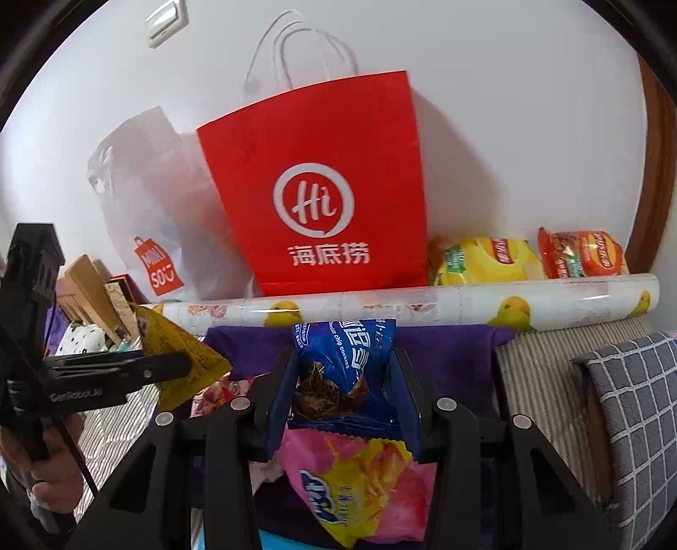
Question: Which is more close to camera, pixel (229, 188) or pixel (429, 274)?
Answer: Pixel (229, 188)

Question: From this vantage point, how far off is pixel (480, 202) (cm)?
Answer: 32.4 cm

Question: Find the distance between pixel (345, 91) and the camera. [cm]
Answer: 17.8 cm

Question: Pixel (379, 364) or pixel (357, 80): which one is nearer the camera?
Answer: Pixel (379, 364)

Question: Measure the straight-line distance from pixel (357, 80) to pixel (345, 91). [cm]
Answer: 1.5 cm

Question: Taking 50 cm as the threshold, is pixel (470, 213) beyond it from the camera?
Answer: No

